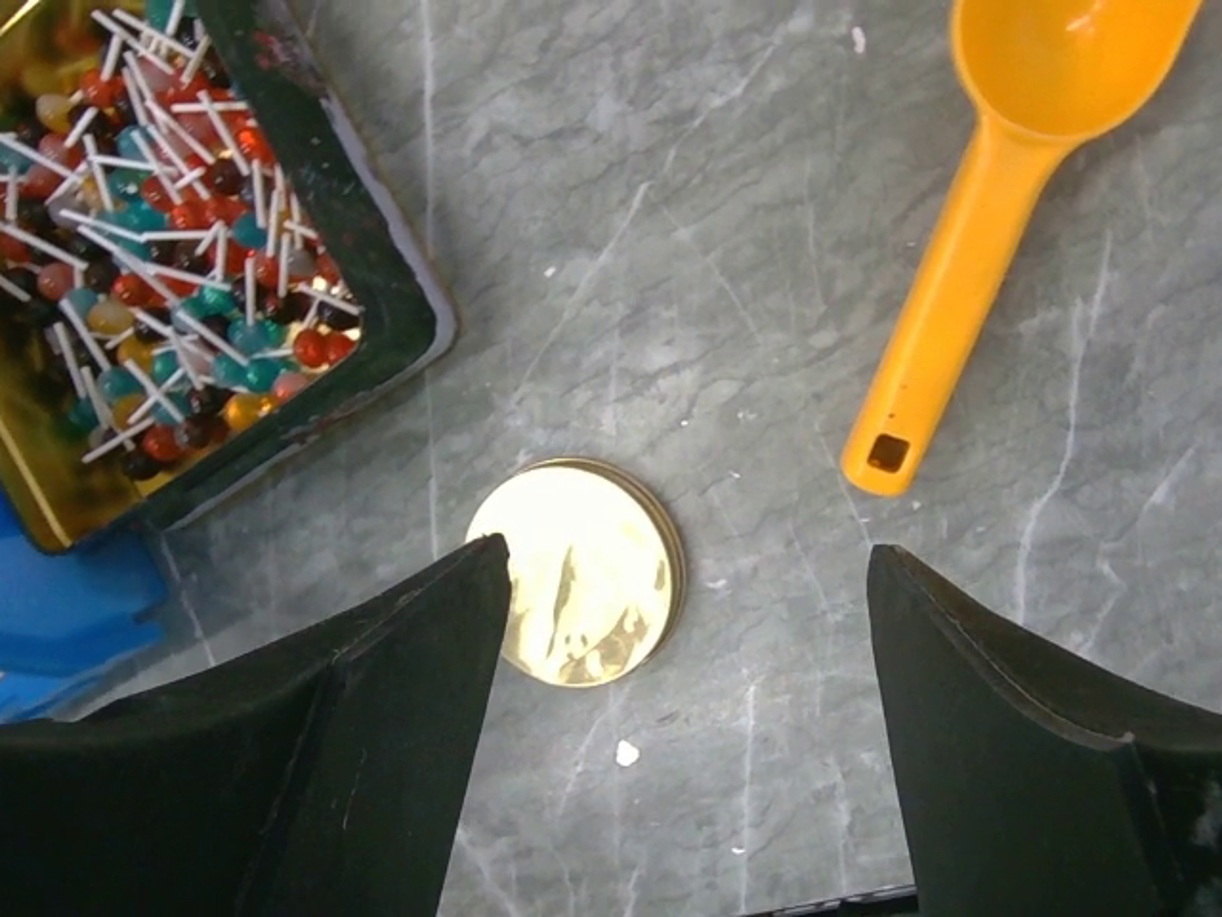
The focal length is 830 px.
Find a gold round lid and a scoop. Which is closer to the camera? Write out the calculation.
Gold round lid: pixel (585, 526), depth ~ 29.6 cm
Scoop: pixel (1062, 62), depth ~ 23.2 cm
Comparison: 23.2 < 29.6
Answer: scoop
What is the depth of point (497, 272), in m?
0.30
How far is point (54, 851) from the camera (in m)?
0.05
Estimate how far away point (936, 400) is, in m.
0.25
